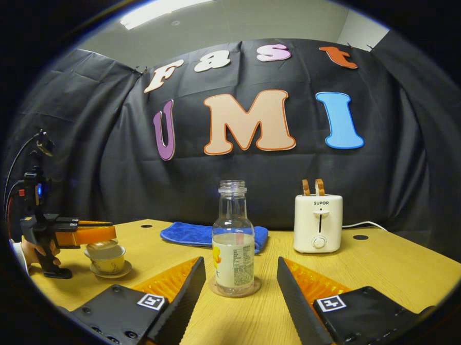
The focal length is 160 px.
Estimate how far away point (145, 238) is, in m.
0.469
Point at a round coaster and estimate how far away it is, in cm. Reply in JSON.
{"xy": [254, 289], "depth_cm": 20.8}
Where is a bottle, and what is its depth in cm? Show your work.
Location: (233, 233)
Edge pixels: (212, 238), (254, 238)
Size in the image = 254 - 212 = 42 px
Physical size: about 5.2 cm
Distance = focal length * physical size / size in the image = 160 * 5.2 / 42 = 19.8 cm
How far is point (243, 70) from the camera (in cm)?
58.9
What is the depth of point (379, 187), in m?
0.459
